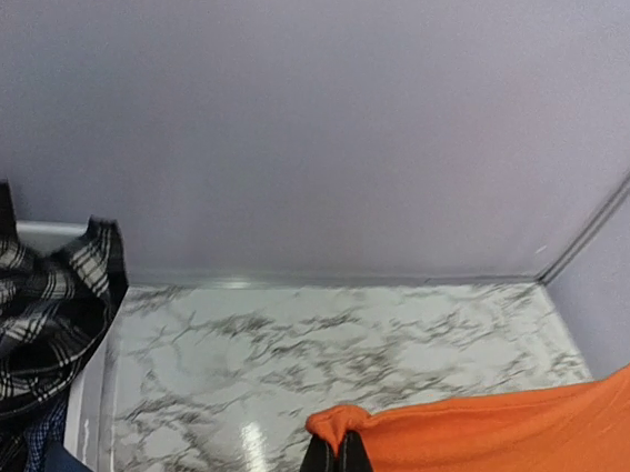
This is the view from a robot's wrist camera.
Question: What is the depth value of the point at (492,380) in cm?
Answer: about 58 centimetres

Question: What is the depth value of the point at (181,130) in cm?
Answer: about 42 centimetres

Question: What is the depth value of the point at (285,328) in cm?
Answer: about 56 centimetres

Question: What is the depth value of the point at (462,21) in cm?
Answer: about 37 centimetres

